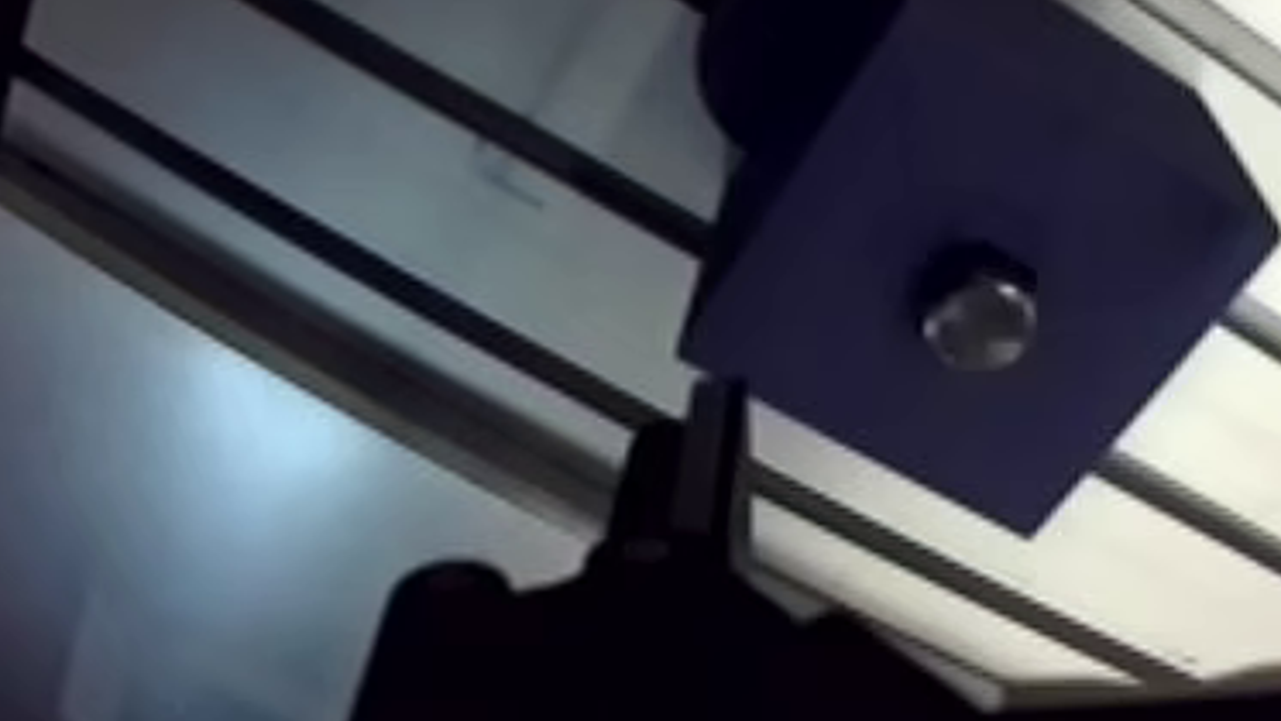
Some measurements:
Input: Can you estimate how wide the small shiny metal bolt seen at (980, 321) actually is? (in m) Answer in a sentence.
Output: The width across the small shiny metal bolt seen at (980, 321) works out to 0.018 metres.
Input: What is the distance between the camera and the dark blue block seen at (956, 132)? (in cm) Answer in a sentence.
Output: From the lens, the dark blue block seen at (956, 132) is about 20.4 centimetres away.
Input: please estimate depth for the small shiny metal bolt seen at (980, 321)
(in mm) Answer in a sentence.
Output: The small shiny metal bolt seen at (980, 321) sits 209 millimetres from the camera.
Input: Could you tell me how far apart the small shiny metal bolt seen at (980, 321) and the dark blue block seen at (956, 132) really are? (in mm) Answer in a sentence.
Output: As the crow flies, the small shiny metal bolt seen at (980, 321) to the dark blue block seen at (956, 132) is 30 millimetres.
